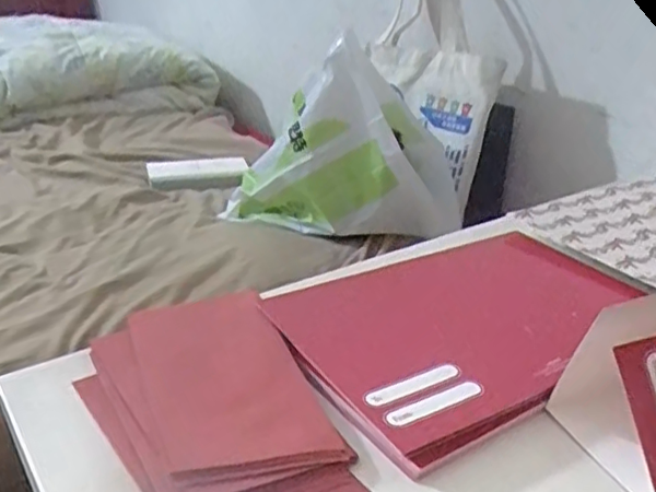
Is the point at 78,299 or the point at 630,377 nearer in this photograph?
the point at 630,377

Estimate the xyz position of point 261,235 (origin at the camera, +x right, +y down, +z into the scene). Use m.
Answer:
(-0.088, -0.014, 0.862)

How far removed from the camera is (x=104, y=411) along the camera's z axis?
1.227 ft

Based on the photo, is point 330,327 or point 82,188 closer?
point 330,327

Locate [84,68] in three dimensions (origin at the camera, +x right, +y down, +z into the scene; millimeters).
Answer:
(-503, -367, 1347)

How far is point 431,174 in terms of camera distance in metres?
0.89

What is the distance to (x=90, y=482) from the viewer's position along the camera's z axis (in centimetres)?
32.5

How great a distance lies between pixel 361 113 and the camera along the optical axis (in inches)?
30.31

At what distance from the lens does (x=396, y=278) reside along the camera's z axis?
0.53 metres

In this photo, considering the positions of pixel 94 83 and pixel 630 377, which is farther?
pixel 94 83

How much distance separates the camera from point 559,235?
0.55 meters

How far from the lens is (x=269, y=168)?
886 millimetres

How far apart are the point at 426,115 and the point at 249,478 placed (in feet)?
2.28

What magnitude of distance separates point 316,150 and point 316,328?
0.36m

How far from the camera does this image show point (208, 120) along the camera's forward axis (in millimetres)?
1398

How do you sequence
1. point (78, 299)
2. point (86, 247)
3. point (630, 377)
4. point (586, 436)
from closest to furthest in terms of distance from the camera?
point (630, 377) < point (586, 436) < point (78, 299) < point (86, 247)

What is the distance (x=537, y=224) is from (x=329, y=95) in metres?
0.33

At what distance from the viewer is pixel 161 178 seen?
1.08 m

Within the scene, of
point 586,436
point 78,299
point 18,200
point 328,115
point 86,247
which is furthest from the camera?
point 18,200

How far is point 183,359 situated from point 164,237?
0.50m

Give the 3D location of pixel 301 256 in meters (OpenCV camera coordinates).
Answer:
(-0.034, 0.013, 0.834)

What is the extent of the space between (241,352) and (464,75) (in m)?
0.62

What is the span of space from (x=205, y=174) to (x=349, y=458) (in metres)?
0.83
